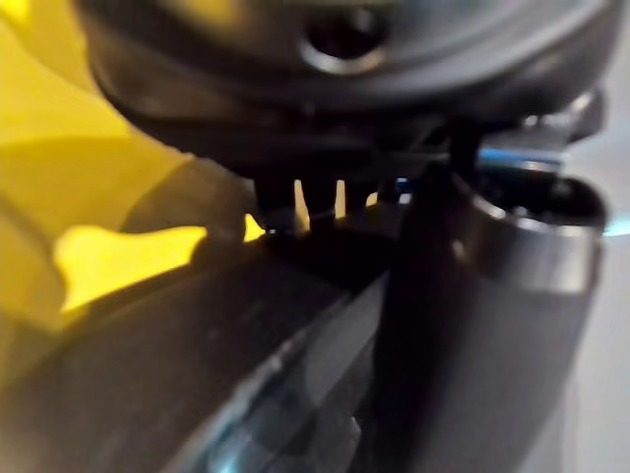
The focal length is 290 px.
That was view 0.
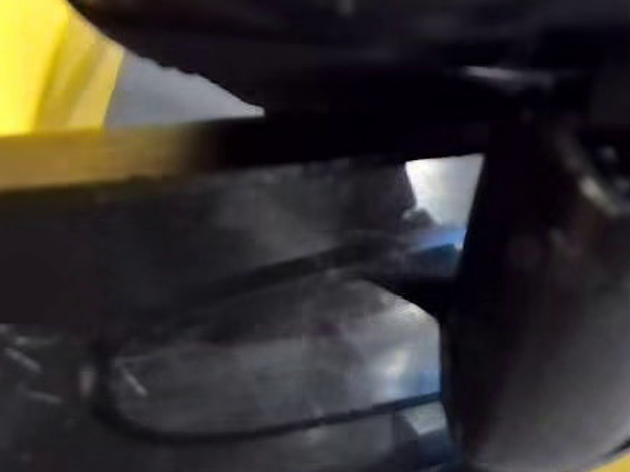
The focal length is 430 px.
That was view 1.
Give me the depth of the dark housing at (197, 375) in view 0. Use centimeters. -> Roughly 5.9 cm.
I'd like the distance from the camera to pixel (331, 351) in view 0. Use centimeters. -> Maybe 7.1 cm.
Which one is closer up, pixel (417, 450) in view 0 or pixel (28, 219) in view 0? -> Pixel (417, 450) in view 0 is in front.
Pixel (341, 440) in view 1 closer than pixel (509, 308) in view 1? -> no
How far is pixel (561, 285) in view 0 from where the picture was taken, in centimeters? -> Roughly 4.6 cm from the viewpoint.
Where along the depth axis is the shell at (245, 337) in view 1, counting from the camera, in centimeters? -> Around 8.5 cm.
